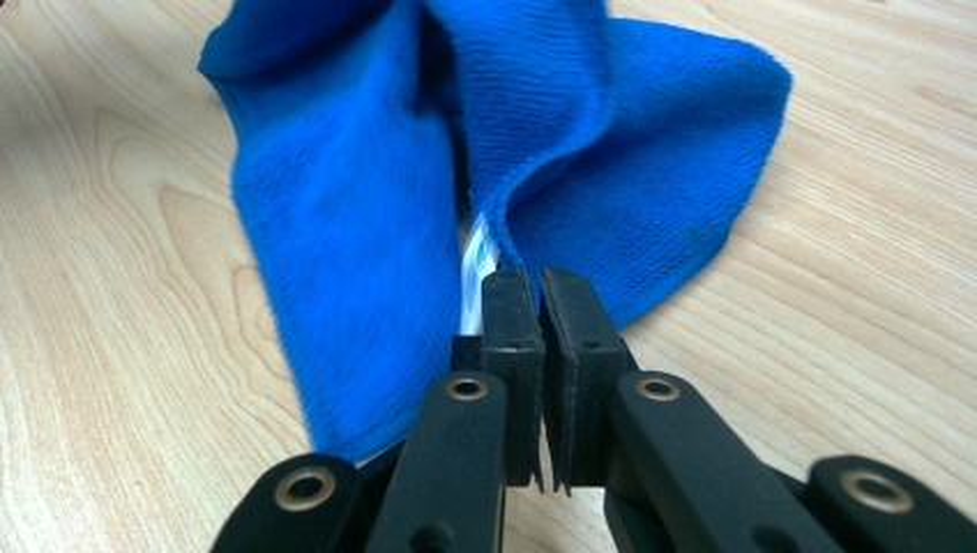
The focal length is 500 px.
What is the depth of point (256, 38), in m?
0.196
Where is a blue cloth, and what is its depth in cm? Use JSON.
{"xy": [547, 111], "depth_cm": 12.7}
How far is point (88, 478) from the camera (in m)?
0.129
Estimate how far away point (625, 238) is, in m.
0.144
